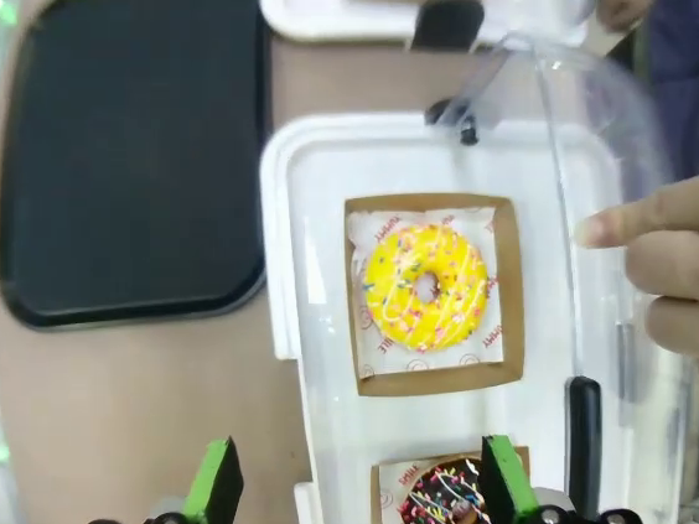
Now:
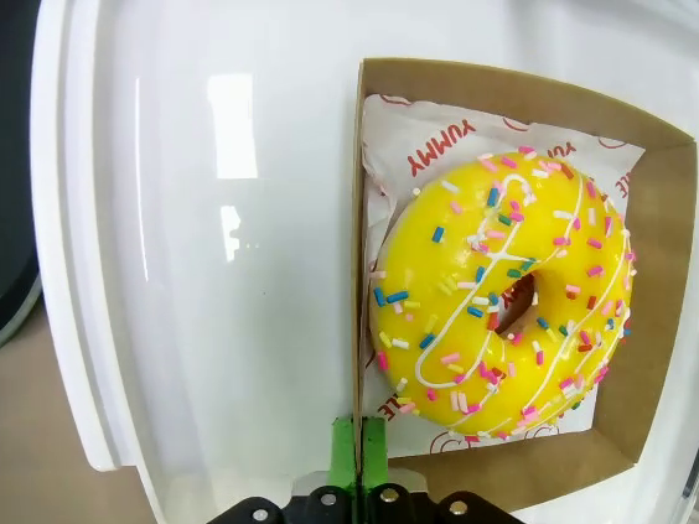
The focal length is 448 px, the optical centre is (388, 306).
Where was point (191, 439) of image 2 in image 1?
[320, 355]
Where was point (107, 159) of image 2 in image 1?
[293, 233]
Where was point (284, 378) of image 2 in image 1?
[363, 326]
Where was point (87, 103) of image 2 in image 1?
[286, 211]
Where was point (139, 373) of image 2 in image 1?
[302, 319]
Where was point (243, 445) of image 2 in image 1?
[344, 360]
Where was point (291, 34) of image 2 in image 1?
[360, 185]
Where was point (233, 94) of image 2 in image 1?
[340, 210]
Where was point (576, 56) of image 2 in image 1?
[489, 175]
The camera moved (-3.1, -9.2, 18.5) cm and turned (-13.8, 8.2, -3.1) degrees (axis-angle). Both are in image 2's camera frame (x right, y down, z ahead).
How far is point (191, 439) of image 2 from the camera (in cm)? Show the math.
Match in image 1: (320, 355)
Lens distortion: too large to triangulate
Estimated depth ≈ 13.9 cm
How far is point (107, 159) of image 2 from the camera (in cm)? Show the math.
Match in image 1: (293, 233)
Lens distortion: too large to triangulate
Estimated depth ≈ 10.3 cm
